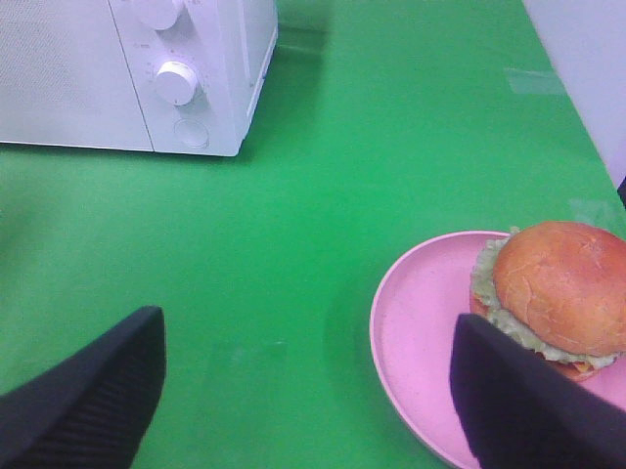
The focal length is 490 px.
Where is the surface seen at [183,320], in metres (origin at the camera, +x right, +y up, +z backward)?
(-0.107, -0.087, -0.406)

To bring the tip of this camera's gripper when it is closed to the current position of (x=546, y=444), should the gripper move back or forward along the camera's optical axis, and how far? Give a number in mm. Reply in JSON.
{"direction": "back", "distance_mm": 35}

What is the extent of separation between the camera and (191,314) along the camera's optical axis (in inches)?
16.13

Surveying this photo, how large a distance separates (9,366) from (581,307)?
41.2cm

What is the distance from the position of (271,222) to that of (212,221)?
0.06 m

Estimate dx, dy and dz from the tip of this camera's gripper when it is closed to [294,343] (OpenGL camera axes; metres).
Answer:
(-0.015, -0.071, -0.271)

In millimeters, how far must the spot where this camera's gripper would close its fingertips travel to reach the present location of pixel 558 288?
258

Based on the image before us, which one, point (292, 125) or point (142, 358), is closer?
point (142, 358)

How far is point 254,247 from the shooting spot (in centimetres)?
45.8

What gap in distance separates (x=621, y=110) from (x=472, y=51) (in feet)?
0.78

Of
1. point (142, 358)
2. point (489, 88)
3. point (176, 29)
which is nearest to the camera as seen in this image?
point (142, 358)

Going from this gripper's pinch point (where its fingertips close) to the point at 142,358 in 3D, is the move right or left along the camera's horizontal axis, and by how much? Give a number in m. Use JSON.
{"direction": "left", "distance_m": 0.034}

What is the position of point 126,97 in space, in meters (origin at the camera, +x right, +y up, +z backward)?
(-0.181, 0.115, -0.478)

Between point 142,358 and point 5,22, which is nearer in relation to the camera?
point 142,358

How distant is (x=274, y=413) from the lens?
1.162 feet

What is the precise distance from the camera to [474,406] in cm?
11.1

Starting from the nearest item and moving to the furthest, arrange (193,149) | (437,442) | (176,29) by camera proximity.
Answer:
(437,442)
(176,29)
(193,149)

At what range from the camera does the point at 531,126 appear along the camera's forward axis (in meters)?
0.59

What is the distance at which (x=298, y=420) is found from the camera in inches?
13.82

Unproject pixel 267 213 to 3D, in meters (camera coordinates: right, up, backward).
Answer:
(-0.046, 0.003, -0.487)

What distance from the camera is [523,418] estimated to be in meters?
0.09

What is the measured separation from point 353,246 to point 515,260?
0.15m

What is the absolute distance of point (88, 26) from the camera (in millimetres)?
428

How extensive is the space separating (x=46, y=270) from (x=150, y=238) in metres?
0.09

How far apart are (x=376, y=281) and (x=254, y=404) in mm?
146

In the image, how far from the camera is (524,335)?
1.114 ft

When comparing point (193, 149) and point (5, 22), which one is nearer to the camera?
point (5, 22)
